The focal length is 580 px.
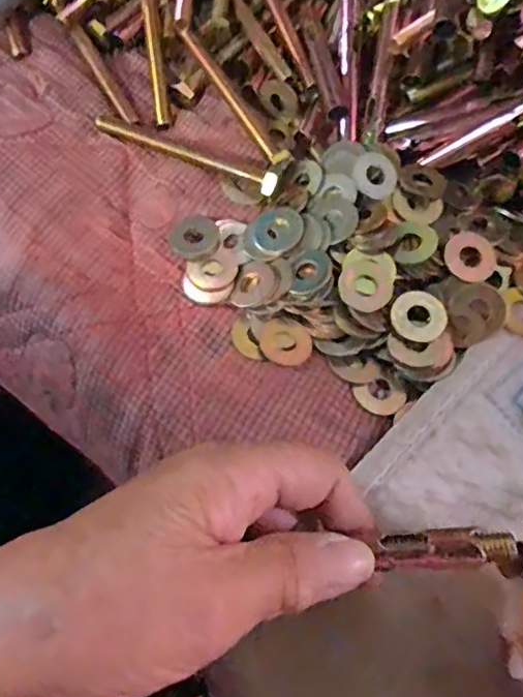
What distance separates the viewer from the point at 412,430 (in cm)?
25.2

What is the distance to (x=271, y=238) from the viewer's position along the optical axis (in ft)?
0.921

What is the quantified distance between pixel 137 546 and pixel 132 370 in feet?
0.373

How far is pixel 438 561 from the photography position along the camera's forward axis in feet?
0.619

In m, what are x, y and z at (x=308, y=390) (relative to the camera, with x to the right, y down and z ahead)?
(0.021, 0.018, 0.262)

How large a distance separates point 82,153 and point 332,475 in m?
0.213

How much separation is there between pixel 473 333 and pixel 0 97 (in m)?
0.275

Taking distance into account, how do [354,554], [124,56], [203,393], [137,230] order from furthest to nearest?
[124,56] > [137,230] > [203,393] > [354,554]

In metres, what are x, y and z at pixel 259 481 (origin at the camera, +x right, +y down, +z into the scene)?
(-0.001, 0.041, 0.184)

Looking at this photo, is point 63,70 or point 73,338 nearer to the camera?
point 73,338

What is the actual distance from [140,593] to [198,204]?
195 millimetres

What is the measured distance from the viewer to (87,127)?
0.987 feet

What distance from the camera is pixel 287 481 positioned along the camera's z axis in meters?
0.189

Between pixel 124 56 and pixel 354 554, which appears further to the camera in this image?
pixel 124 56

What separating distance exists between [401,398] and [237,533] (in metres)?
0.120

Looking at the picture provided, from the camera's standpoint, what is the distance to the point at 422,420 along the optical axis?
0.834ft

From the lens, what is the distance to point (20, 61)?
1.020 ft

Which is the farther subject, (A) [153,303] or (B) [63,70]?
(B) [63,70]

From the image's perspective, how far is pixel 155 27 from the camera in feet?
1.032

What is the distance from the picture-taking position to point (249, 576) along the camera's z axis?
169 mm

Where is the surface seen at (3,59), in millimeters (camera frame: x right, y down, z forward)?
(-147, -165, 310)

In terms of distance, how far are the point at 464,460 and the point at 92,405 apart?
0.167 m

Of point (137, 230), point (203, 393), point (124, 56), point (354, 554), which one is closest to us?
point (354, 554)
